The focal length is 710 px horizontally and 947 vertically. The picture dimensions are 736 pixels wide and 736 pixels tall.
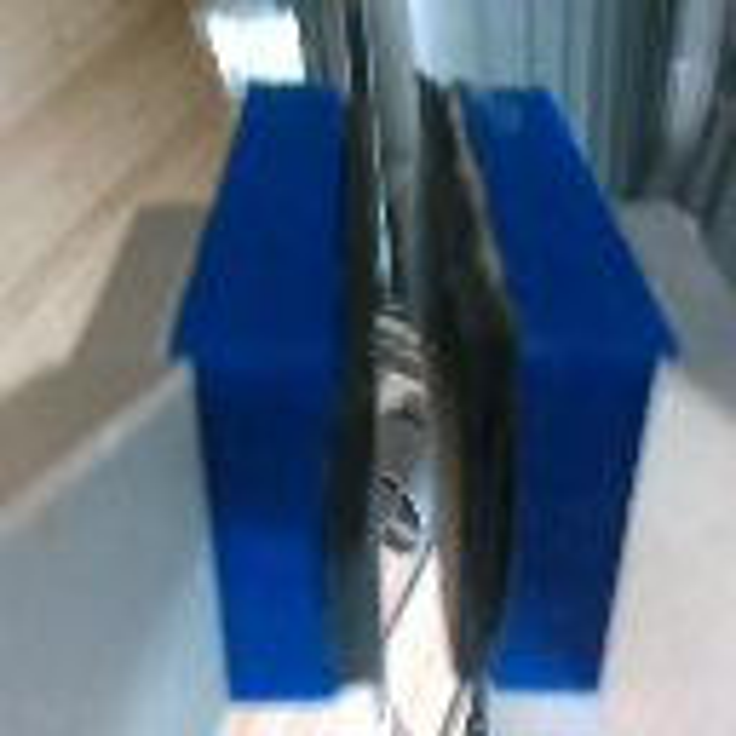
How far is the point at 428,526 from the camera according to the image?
10.42 inches

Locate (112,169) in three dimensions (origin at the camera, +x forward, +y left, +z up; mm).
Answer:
(197, 71, 41)

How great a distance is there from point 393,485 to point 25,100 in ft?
0.494

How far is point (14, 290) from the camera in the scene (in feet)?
0.590

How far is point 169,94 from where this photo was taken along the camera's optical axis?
0.209 metres

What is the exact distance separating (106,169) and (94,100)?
14 mm

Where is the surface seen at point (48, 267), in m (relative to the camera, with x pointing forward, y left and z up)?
(0.187, 0.083, 0.019)

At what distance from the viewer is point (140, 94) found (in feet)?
0.660

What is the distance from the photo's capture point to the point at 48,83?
177 mm

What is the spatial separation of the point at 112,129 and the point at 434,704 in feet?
1.423

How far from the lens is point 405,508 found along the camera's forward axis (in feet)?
0.860

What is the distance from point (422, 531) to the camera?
0.872 ft

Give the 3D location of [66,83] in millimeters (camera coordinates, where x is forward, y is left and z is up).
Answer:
(181, 77, 54)

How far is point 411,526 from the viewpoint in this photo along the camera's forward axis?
0.265 meters

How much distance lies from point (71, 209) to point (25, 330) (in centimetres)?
2.6

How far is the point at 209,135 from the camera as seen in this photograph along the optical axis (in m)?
0.226

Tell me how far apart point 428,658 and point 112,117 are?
39.1cm
